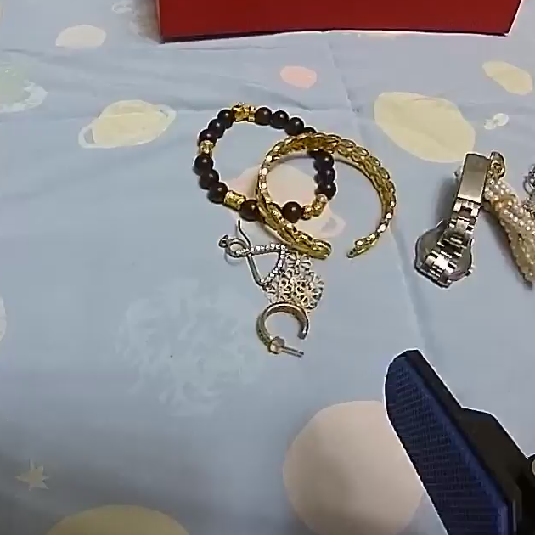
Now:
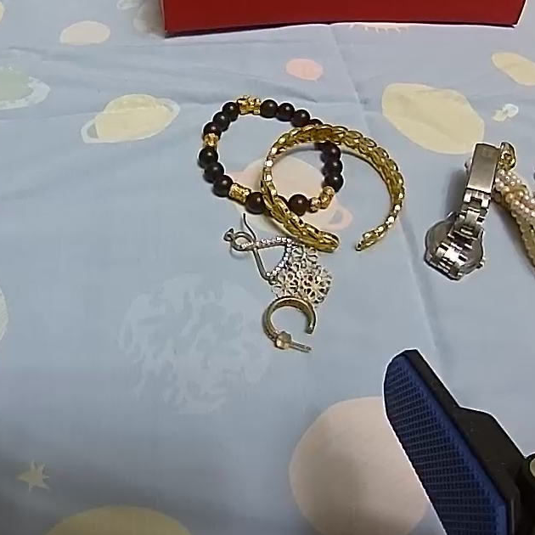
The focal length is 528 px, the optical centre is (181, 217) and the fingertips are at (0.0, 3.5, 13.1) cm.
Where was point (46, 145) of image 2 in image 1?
[43, 149]
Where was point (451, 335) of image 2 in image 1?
[441, 340]
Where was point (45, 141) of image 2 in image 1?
[42, 145]
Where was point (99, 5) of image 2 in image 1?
[95, 8]
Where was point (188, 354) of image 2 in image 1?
[185, 357]
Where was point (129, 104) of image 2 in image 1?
[125, 109]
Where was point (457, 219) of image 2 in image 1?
[446, 228]
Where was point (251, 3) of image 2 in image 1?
[247, 10]
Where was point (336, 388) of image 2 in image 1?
[329, 391]
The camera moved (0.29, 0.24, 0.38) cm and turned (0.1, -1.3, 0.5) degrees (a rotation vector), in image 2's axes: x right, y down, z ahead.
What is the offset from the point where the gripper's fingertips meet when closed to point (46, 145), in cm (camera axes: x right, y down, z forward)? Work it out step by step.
In image 1: (43, 149)
Lens distortion: small
With the camera's turn undone = (43, 149) rotated by (-0.1, 1.3, -0.5) degrees = (55, 151)
Parallax in x = 55 - 46 = 9 px, too small to triangulate
Depth by eye ≈ 23.1 cm
Right of the camera ≈ -6.1 cm
Down from the camera ≈ -3.2 cm
Offset = (right, down, depth) - fingertips = (-6.1, -3.2, 23.1) - (0.0, 3.5, 13.1) = (-6.1, -6.7, 10.0) cm
Would the fingertips close on that exact spot? no
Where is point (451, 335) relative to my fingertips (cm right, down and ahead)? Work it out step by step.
In image 1: (441, 340)
Lens distortion: too large to triangulate
Depth by eye ≈ 16.4 cm
Right of the camera ≈ 9.4 cm
Down from the camera ≈ 4.1 cm
Offset = (right, down, depth) - fingertips = (9.4, 4.1, 16.4) - (0.0, 3.5, 13.1) = (9.4, 0.6, 3.3) cm
Would the fingertips close on that exact spot? no
